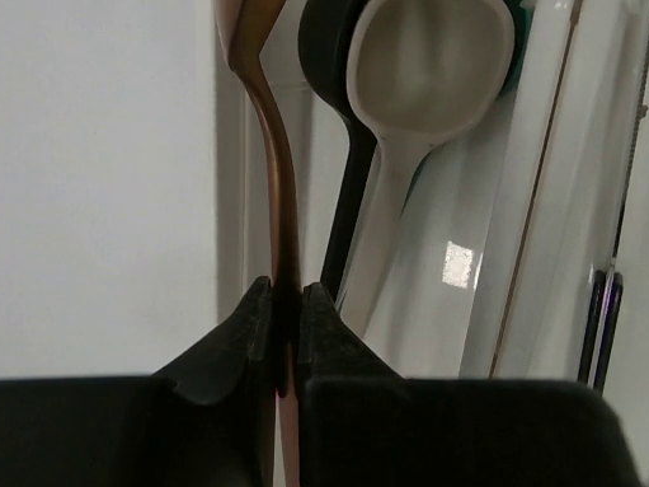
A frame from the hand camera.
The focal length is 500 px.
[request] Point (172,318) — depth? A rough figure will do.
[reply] ~27 centimetres.
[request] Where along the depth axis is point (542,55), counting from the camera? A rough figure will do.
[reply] ~10 centimetres.
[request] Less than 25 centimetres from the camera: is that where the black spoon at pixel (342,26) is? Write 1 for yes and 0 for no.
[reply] 1
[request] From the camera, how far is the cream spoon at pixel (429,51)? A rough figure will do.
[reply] ~14 centimetres.
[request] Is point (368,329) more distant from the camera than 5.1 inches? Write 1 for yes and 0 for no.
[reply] 1
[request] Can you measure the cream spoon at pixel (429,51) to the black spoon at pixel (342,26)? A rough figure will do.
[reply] ~3 centimetres.
